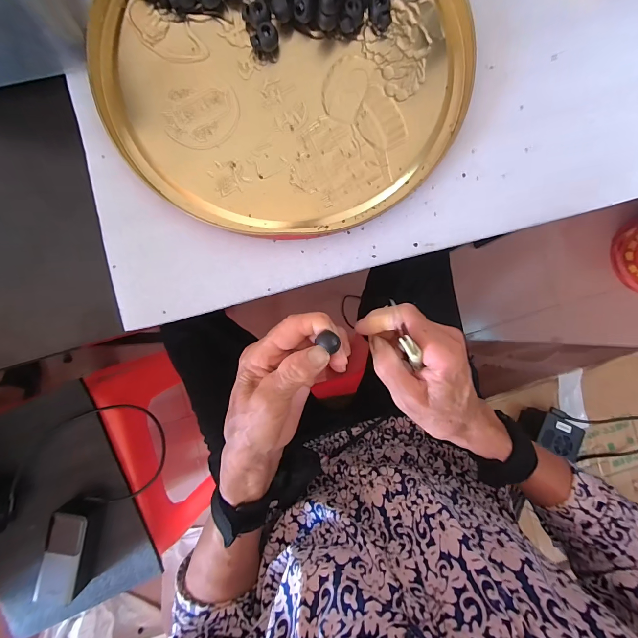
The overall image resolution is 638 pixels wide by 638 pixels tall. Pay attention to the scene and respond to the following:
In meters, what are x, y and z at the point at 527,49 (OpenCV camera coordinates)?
(0.174, -0.225, 0.276)

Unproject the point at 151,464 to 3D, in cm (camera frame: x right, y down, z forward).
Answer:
(-28.7, 24.9, 56.7)

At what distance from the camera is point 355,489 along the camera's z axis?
0.32m

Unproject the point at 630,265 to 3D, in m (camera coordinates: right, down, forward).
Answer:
(0.974, -0.166, 1.031)

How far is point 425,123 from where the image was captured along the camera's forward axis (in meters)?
0.27

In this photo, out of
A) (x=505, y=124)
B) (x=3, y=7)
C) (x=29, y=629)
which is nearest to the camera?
(x=3, y=7)

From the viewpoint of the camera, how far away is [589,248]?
42.22 inches

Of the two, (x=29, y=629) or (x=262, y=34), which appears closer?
(x=262, y=34)

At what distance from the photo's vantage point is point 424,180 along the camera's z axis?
0.879ft

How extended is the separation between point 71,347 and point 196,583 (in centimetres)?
22.9

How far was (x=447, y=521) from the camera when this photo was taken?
245 millimetres

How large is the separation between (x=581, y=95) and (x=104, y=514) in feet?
2.52

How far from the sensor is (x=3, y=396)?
79.8 centimetres

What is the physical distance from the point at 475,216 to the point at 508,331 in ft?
3.48

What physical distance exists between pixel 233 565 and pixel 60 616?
1.455 feet

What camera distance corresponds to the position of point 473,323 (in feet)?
3.82

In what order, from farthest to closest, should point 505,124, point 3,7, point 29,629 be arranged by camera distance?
point 29,629 → point 505,124 → point 3,7

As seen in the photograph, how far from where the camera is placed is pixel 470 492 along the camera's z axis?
1.060ft

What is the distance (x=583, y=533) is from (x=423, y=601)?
0.16m

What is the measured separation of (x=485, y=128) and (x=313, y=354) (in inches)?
9.15

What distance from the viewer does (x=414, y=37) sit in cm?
27.2

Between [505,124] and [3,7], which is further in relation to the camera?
[505,124]

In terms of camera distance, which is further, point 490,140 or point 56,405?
point 56,405
